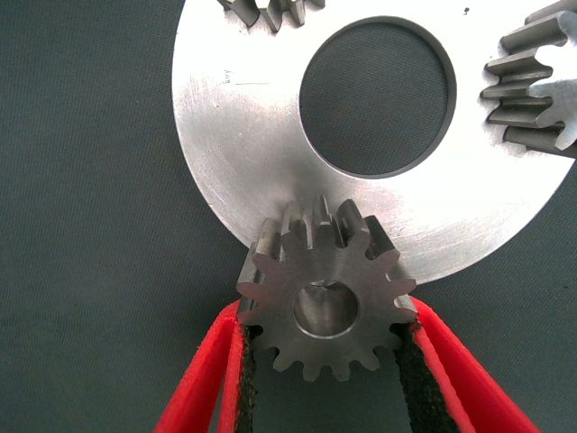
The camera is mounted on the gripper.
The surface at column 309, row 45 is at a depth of 110 millimetres.
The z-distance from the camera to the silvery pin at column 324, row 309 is 90 millimetres.
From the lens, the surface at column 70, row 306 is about 153 millimetres away.
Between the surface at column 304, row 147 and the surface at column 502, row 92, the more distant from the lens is the surface at column 304, row 147.
